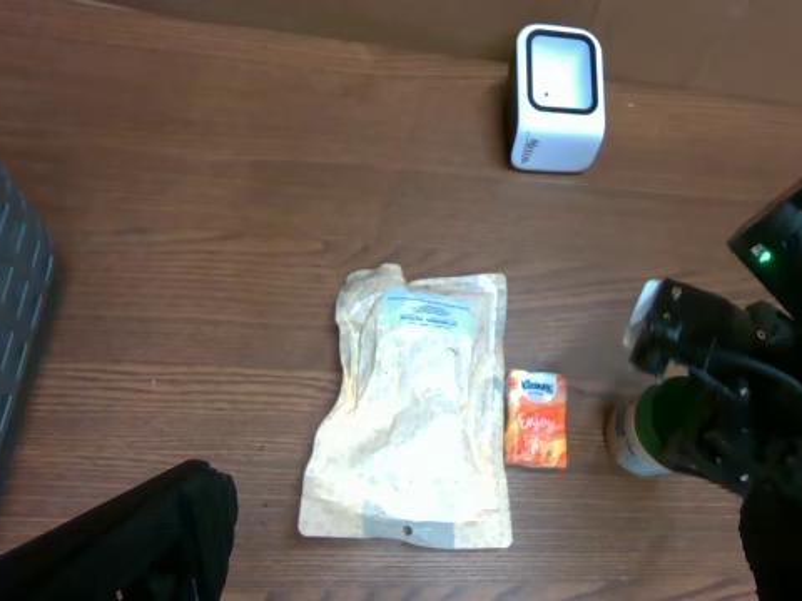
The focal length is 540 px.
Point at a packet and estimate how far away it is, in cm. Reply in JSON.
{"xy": [535, 441], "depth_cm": 43.1}
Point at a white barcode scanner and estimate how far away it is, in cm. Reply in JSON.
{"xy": [557, 67], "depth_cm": 52.8}
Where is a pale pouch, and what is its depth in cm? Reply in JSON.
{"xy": [405, 483], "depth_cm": 40.3}
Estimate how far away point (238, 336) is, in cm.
44.5
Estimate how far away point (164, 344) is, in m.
0.431
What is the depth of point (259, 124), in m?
0.529
